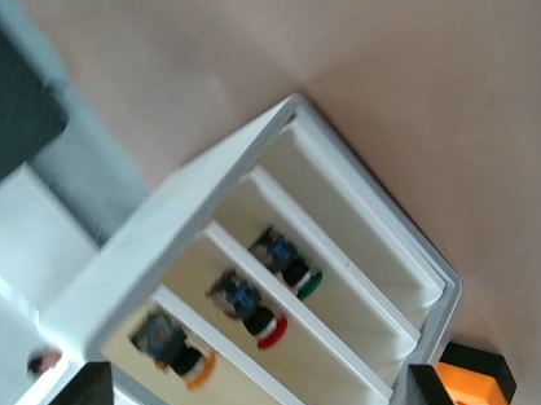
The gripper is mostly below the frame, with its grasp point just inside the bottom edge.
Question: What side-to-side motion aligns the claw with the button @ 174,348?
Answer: 9.3cm to the left

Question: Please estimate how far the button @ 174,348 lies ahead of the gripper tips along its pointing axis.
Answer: roughly 26.8cm

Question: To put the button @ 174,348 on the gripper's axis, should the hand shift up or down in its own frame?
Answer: down

